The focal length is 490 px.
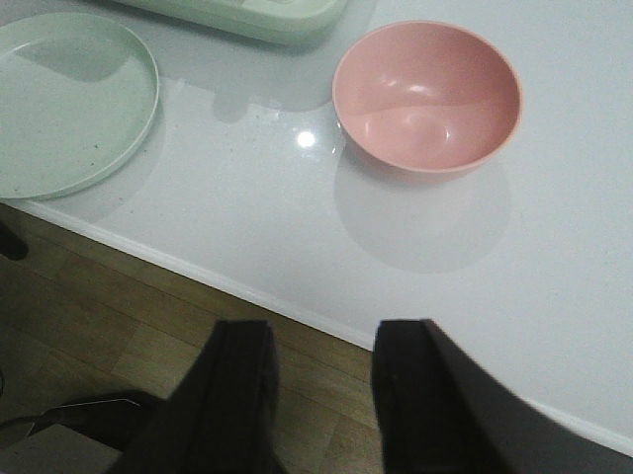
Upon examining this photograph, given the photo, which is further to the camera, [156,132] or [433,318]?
[156,132]

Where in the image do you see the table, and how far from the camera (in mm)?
(554,277), 350 mm

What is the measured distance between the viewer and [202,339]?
112.2cm

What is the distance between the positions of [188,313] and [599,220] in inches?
37.48

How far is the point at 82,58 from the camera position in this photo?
0.429 meters

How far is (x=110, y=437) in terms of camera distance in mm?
924

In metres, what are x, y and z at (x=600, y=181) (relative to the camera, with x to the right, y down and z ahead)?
(0.224, -0.035, 0.383)

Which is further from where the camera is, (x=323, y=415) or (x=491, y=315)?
(x=323, y=415)

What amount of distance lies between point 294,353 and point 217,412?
1.065 m

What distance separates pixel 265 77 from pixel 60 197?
19.4cm

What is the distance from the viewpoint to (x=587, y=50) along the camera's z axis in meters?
0.438

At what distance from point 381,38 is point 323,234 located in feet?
0.504

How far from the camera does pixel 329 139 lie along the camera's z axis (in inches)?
15.82

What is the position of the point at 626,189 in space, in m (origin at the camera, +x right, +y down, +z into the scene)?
(0.242, -0.028, 0.380)

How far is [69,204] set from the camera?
0.376 m

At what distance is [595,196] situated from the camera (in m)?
0.377

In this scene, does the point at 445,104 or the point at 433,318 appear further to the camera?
the point at 445,104

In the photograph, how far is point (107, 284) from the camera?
1.178 meters
